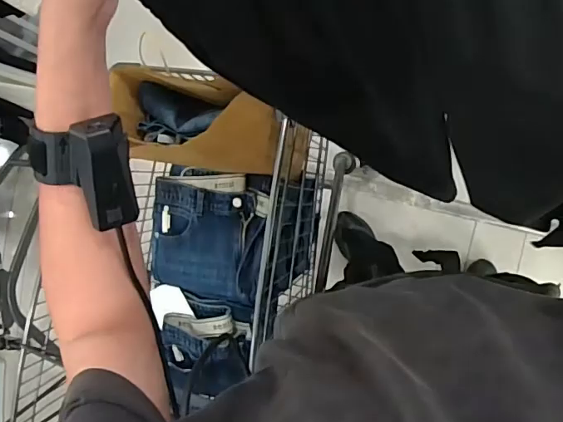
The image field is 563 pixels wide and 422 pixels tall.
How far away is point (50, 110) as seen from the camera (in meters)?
0.30

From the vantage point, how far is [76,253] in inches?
12.76

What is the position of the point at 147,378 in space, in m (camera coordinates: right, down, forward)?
(-0.097, 0.114, 0.336)

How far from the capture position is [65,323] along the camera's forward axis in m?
0.33

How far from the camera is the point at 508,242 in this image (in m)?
1.39

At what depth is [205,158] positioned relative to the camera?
73.9 cm

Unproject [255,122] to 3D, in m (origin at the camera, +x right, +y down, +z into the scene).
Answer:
(-0.040, -0.130, 0.746)

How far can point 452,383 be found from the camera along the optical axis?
0.28 meters

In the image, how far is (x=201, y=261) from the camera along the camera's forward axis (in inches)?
37.42

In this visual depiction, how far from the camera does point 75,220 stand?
325 mm

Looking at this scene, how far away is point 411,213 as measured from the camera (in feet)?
4.64
